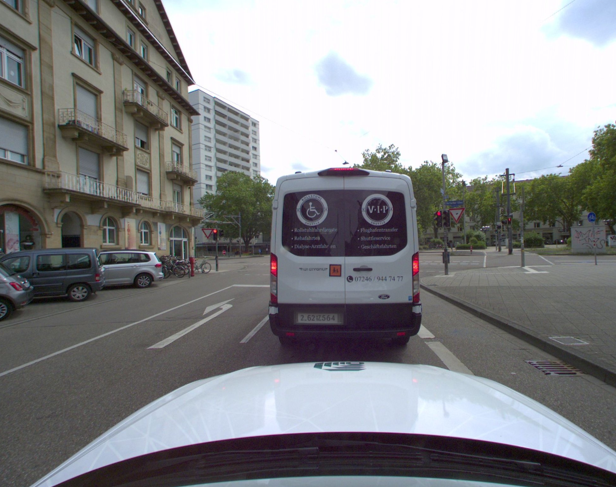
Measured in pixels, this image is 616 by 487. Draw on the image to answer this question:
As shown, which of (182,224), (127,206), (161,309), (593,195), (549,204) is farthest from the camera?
(549,204)

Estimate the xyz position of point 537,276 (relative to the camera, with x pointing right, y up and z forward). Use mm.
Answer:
(8769, -1245, 10989)

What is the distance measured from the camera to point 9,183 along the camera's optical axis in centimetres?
1503

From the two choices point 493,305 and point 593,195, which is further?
point 593,195

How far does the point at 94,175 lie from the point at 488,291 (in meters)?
22.4

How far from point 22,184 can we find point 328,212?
1797cm

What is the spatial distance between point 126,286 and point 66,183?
21.8ft

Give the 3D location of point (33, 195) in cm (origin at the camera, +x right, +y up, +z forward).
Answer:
(-1313, 229, 1620)

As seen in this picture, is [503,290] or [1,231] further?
[1,231]

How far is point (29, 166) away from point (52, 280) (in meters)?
8.98

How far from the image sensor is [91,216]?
19.6m

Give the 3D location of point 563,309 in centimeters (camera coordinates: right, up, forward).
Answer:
(509, -129, 567)

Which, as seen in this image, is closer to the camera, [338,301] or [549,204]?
[338,301]

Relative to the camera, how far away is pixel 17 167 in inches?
606

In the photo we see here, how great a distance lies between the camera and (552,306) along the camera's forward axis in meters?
5.95

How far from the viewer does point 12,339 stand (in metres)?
6.75

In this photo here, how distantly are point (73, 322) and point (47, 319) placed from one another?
1260 mm

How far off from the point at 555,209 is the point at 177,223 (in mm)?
76045

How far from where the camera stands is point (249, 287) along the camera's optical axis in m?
12.7

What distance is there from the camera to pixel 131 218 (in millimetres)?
23063

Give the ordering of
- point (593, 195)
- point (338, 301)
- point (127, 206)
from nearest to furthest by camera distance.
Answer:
point (338, 301), point (127, 206), point (593, 195)

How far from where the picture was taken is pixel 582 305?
580cm

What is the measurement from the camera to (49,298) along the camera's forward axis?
38.3 feet
